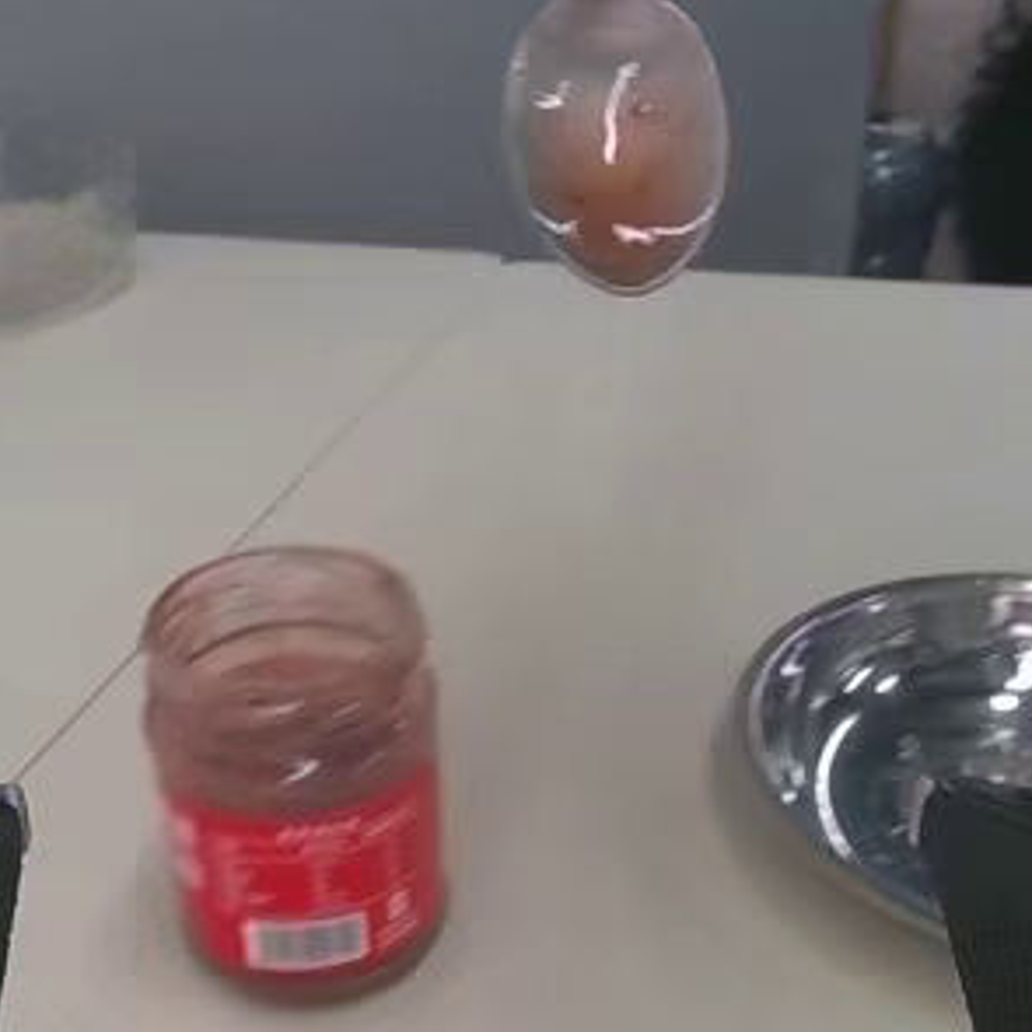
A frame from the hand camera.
<question>Is a gripper opening of 7.1 cm too small to fit around the jam jar? Reply YES or NO.</question>
<answer>NO.</answer>
<question>Horizontal centring check: should the jam jar move left or right, with the camera held still?</question>
<answer>right</answer>
